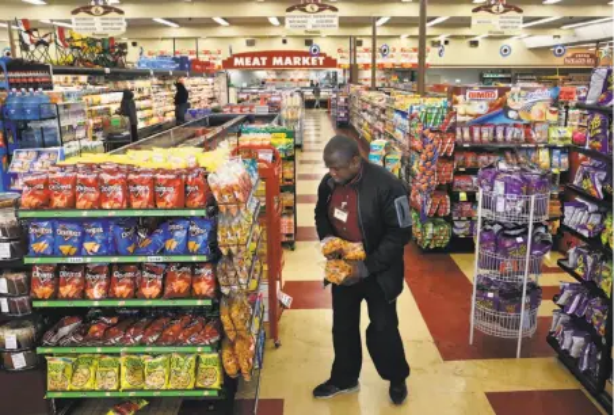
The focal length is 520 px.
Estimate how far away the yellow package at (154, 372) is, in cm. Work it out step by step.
Edge pixels: (156, 355), (156, 389)
True span ≈ 19.9 cm
Apparent span = 389 − 355 = 34 px
Depth = focal length × true span ÷ apparent span = 520 × 19.9 ÷ 34 = 304.4 cm
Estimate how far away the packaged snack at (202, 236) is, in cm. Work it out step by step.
Edge pixels: (200, 217), (200, 254)
True span ≈ 20.2 cm
Apparent span = 254 − 217 = 37 px
Depth = focal length × true span ÷ apparent span = 520 × 20.2 ÷ 37 = 283.9 cm
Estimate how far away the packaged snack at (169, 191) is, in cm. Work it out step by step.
Edge pixels: (169, 170), (169, 208)
True span ≈ 20.9 cm
Apparent span = 208 − 170 = 38 px
Depth = focal length × true span ÷ apparent span = 520 × 20.9 ÷ 38 = 286.0 cm
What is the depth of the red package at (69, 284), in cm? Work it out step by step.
Edge pixels: (71, 264), (71, 299)
True span ≈ 20.0 cm
Apparent span = 299 − 264 = 35 px
Depth = focal length × true span ÷ apparent span = 520 × 20.0 ÷ 35 = 297.1 cm
